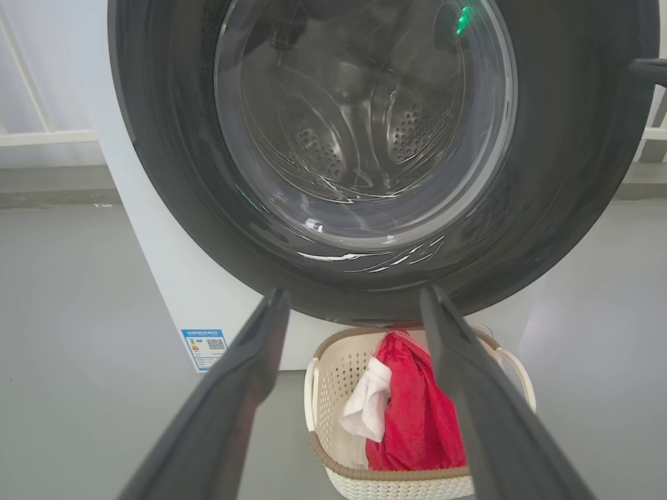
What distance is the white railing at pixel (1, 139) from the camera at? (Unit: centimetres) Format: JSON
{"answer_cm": 121}

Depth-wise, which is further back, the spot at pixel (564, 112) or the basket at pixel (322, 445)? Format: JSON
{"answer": "basket at pixel (322, 445)"}

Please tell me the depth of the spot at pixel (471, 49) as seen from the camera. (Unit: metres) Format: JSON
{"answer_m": 0.35}

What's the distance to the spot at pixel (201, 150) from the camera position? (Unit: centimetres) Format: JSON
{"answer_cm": 40}

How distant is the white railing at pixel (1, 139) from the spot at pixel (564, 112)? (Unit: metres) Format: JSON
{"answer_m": 1.68}

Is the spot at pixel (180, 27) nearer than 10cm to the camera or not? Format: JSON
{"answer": false}

